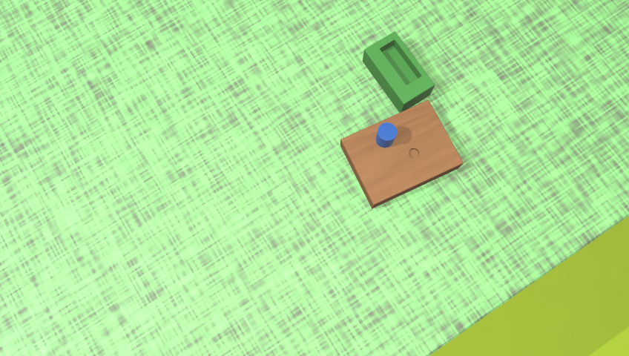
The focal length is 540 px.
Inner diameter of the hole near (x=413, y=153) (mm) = 10
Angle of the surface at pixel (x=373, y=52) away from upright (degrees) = 90
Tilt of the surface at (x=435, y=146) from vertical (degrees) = 90
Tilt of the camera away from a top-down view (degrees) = 14
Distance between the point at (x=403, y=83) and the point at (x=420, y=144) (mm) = 61
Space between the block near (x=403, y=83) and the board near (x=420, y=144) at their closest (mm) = 4
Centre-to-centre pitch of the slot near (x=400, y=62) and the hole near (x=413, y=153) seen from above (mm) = 89
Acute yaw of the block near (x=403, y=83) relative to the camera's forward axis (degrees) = 29
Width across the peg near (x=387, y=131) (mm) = 17
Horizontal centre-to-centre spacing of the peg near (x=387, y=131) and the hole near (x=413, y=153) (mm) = 30
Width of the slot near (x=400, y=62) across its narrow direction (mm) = 18
